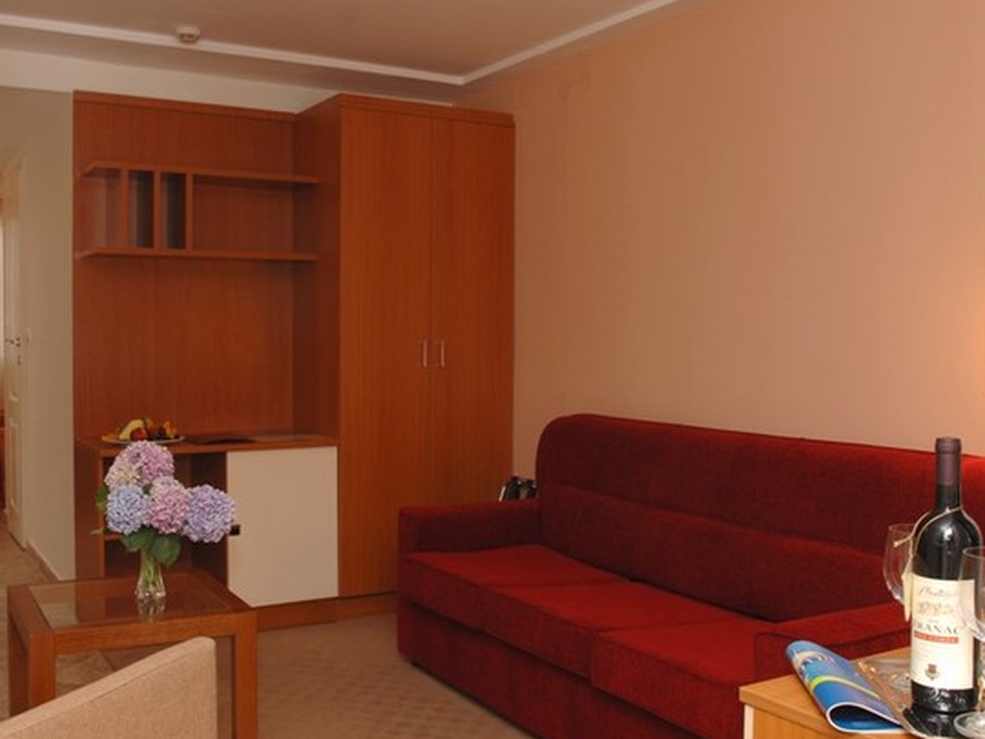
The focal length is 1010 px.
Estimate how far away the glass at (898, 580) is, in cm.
127.2
